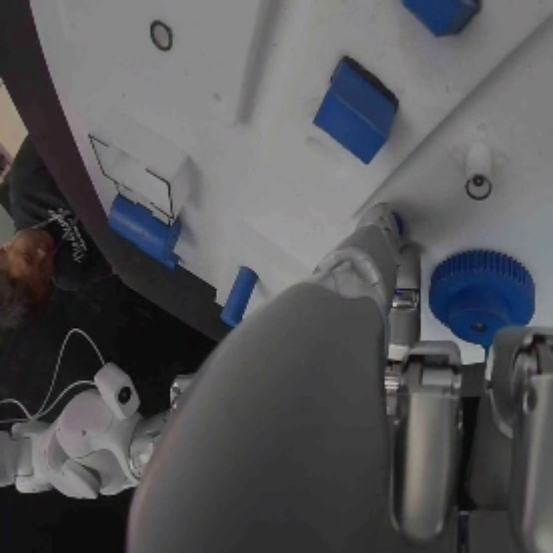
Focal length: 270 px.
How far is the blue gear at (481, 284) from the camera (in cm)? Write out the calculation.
Actual size ≈ 4.6 cm
Edge pixels: (481, 251), (481, 345)
Size in pixels = 345 - 251 = 94 px
Distance = focal length * actual size / size in pixels = 270 * 4.6 / 94 = 13.2 cm
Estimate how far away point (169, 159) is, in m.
0.140
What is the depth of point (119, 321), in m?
1.066
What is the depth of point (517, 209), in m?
0.093
